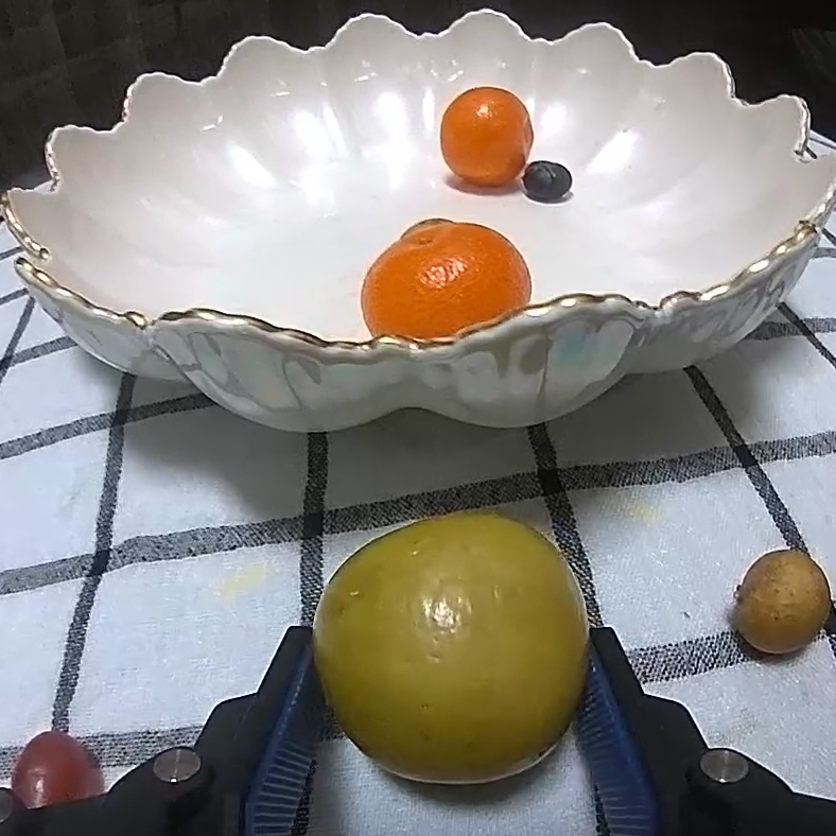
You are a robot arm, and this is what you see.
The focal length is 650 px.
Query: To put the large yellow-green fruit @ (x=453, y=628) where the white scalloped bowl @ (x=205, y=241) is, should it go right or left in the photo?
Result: left
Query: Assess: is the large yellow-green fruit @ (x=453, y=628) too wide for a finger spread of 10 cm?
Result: no
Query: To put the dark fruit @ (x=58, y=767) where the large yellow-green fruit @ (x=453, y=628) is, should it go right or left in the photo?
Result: right
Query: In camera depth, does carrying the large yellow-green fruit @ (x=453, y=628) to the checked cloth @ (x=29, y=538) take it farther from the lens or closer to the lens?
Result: farther
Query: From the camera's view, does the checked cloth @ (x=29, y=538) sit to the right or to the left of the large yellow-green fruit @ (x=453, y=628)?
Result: left
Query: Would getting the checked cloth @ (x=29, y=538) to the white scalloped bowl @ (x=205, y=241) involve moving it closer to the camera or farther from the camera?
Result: farther
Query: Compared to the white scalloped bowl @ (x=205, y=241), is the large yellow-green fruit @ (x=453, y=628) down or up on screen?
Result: down
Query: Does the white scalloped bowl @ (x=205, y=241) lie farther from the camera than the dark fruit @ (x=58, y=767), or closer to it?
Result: farther
